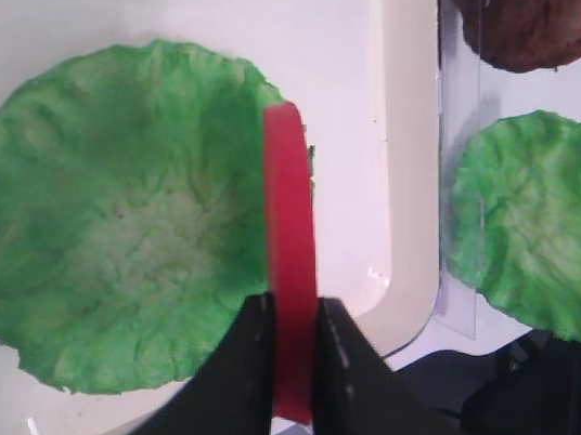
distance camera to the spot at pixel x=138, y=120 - 16 cm.
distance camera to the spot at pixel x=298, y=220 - 11 cm.
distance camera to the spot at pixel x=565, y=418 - 45 cm.
